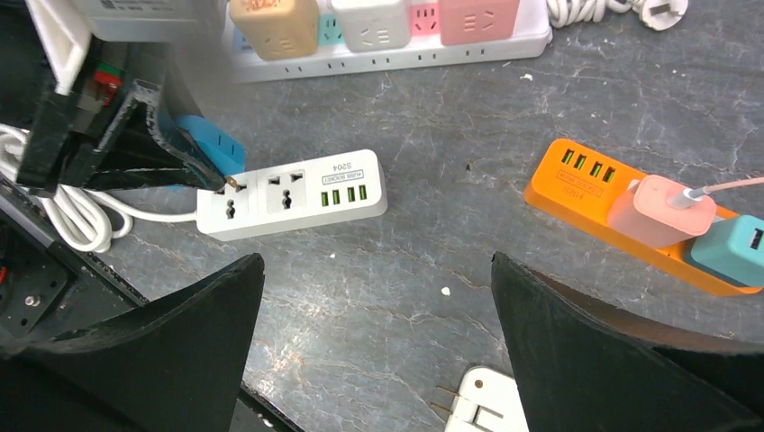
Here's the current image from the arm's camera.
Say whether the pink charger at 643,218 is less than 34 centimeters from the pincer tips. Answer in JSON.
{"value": true}
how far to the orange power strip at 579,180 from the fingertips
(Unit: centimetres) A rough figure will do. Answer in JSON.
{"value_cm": 20}
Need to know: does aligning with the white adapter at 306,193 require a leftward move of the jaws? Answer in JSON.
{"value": true}
